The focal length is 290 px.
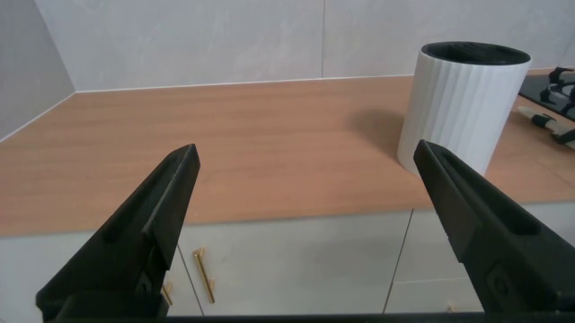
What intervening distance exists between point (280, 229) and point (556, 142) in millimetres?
584

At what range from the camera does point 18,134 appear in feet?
2.22

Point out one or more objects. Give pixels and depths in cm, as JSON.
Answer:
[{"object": "holder", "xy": [463, 102], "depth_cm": 39.3}]

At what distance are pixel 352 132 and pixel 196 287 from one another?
0.45 metres

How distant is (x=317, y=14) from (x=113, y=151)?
2.100 ft

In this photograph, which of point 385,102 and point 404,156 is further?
point 385,102

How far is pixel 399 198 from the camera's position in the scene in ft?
1.50

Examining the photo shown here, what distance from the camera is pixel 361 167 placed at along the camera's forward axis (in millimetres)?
524

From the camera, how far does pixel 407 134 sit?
489mm

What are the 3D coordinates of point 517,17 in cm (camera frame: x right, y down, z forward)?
(68.4, -44.1, 86.5)

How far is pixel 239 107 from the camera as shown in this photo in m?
0.76

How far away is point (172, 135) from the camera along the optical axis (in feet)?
2.13

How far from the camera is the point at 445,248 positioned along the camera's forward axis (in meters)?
0.53

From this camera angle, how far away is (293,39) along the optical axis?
2.828 feet

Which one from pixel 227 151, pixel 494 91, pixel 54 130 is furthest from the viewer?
pixel 54 130

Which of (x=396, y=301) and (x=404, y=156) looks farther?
(x=396, y=301)

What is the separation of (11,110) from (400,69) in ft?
3.47

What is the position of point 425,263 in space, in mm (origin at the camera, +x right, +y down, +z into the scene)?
(264, 190, 559)
